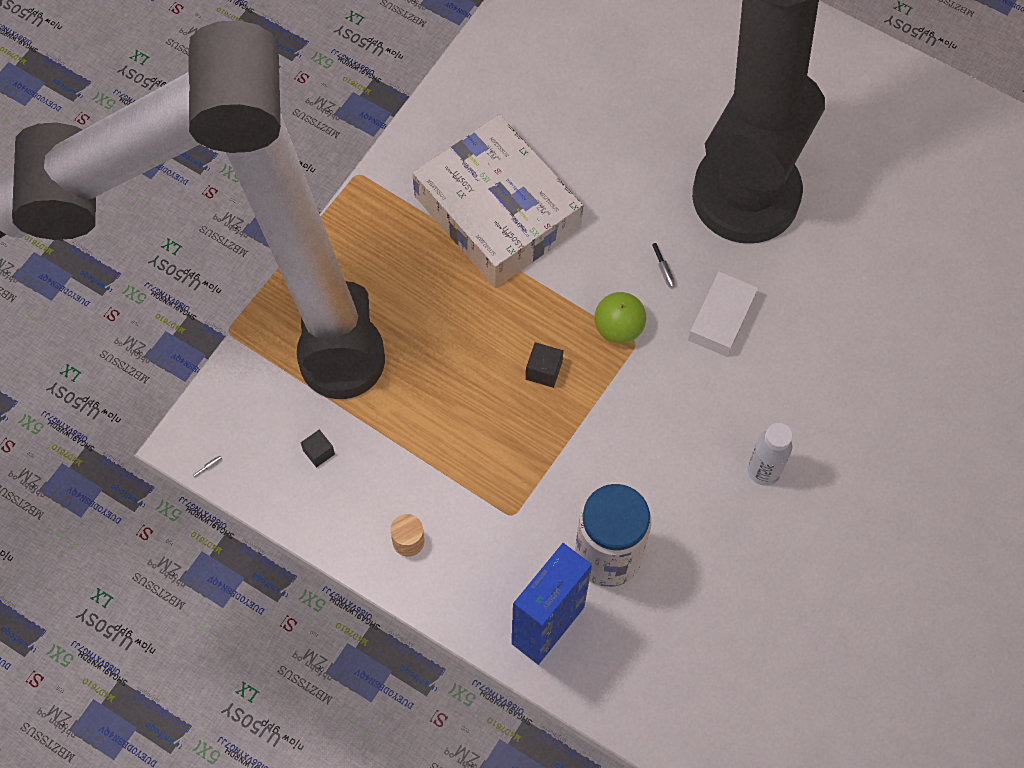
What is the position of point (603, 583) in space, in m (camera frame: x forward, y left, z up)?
(1.981, -0.108, -0.236)

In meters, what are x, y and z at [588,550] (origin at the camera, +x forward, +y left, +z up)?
(1.903, -0.087, -0.189)

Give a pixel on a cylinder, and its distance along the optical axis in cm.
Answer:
(407, 535), 197.4 cm

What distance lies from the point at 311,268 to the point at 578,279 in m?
0.460

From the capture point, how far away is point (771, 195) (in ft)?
7.003

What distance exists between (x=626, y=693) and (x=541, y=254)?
1.895 feet

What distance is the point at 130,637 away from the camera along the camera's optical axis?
289.3cm

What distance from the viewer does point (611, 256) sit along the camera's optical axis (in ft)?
7.127

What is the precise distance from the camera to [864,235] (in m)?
2.188

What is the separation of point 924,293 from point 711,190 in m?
0.303

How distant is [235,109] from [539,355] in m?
0.680

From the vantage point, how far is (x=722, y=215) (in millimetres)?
2158

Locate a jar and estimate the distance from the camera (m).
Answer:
[613, 533], 1.866 m

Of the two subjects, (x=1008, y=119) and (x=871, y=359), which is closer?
(x=871, y=359)

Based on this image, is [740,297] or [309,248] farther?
[740,297]

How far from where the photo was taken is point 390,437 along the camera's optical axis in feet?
6.789

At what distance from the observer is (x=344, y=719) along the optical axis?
284.1 cm

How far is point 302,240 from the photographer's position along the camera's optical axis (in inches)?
69.10

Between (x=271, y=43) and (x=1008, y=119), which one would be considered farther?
(x=1008, y=119)
